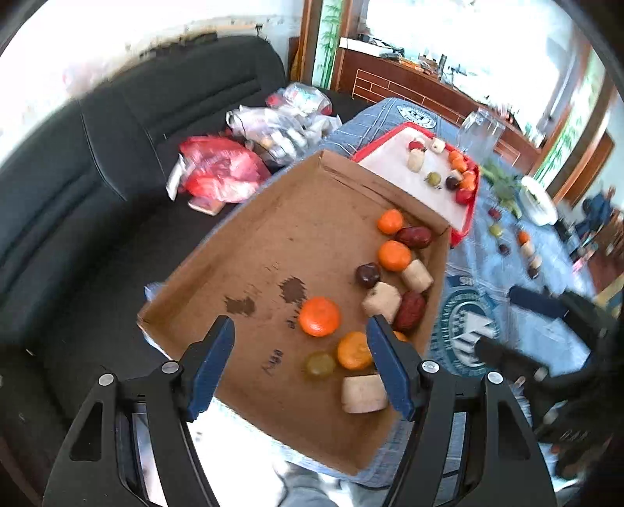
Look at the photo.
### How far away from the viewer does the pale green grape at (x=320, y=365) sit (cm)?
~17.9 centimetres

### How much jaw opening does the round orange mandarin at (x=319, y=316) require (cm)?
~3.5 centimetres

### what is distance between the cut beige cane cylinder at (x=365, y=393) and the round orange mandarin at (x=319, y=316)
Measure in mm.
~72 millimetres

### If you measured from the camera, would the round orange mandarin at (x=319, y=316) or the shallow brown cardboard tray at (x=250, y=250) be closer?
the round orange mandarin

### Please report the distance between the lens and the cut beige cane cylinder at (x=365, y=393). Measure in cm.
~15.6 centimetres

